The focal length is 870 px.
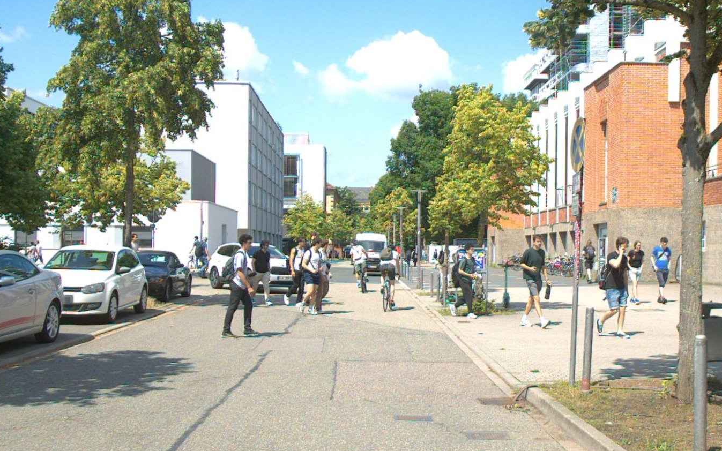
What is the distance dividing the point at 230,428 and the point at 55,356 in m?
5.73

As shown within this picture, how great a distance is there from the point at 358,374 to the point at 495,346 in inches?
155

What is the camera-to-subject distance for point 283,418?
8207 millimetres

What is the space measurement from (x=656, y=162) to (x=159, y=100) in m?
23.7

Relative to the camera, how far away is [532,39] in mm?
9195

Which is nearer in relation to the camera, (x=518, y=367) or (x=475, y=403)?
(x=475, y=403)

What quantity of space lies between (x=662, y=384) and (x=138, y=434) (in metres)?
6.09

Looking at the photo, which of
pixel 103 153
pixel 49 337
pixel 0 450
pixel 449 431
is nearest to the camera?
pixel 0 450

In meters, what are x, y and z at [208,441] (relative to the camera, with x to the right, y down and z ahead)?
(-1.26, 1.71, 7.17)

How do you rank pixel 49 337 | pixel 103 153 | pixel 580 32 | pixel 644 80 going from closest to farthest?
pixel 580 32
pixel 49 337
pixel 103 153
pixel 644 80

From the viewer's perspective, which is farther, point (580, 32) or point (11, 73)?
point (11, 73)

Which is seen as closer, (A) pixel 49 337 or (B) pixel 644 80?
(A) pixel 49 337

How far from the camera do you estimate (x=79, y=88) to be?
70.0 ft

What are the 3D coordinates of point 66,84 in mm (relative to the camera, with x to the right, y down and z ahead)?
(-7025, -3206, 20981)

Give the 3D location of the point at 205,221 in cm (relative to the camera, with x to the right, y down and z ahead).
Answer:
(-1088, -27, 6086)

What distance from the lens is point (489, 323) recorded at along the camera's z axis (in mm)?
19024

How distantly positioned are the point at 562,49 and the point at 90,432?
5944 millimetres

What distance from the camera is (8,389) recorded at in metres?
9.66

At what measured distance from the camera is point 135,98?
20.1 metres

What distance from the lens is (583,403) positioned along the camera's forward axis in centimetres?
829

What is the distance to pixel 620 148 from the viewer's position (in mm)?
36595

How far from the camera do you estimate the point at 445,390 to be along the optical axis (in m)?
10.1

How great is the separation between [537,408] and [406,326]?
9634 mm
